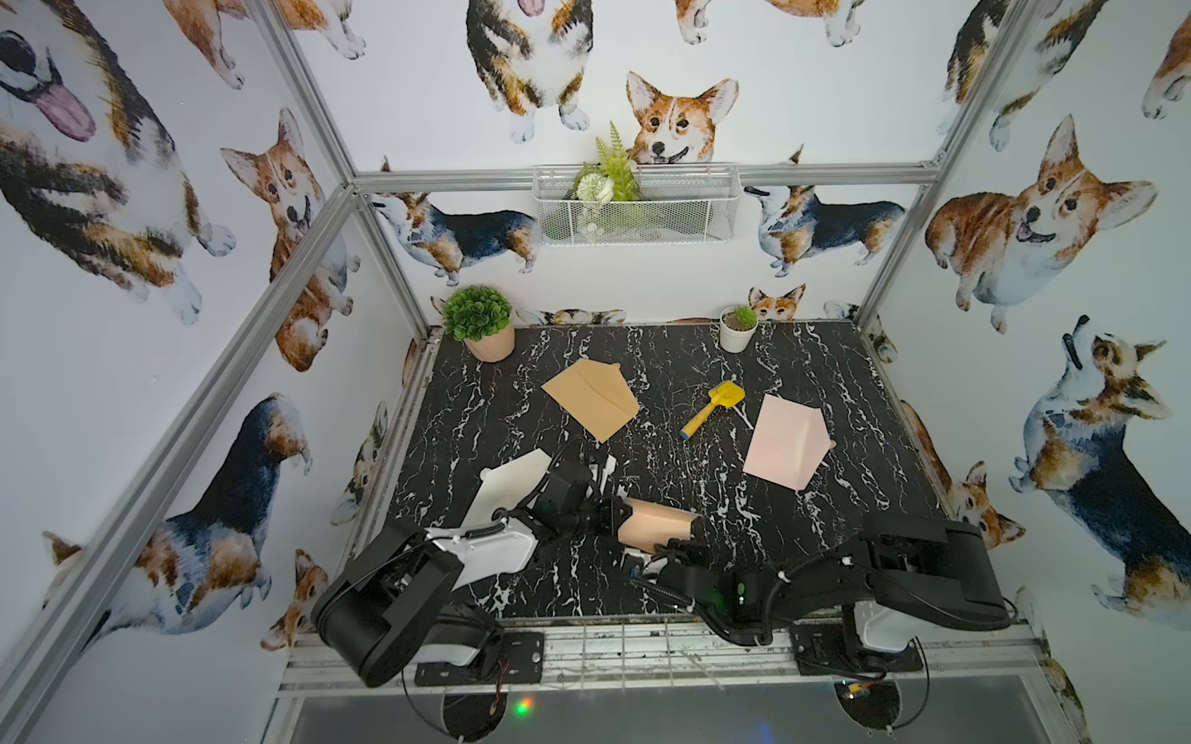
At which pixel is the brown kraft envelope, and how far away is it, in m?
(598, 394), 1.091 m
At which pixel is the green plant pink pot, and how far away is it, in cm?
(479, 318), 103.8 cm
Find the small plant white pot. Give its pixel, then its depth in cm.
(738, 321), 112.5 cm
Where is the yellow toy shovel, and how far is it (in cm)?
(727, 394), 108.9 cm
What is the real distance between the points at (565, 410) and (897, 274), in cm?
86.6
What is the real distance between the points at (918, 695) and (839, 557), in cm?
42.8
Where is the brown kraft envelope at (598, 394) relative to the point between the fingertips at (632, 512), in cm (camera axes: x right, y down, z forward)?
-7.7, -21.2, 21.4
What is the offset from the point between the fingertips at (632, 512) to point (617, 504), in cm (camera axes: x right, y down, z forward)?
-2.7, -4.2, -9.0
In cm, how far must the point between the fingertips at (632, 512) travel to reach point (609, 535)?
11.0
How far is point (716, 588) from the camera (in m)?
0.644
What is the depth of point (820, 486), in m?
0.946
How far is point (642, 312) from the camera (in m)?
1.262
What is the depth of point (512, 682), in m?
0.730
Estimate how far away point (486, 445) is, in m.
1.016
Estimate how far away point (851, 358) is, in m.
1.176
